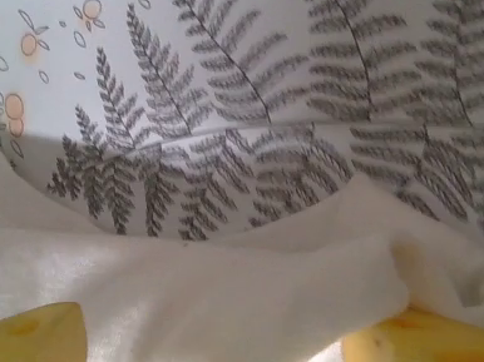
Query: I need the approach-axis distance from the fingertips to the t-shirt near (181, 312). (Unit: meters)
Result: about 0.018 m
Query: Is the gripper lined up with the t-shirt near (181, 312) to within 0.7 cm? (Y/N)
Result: N
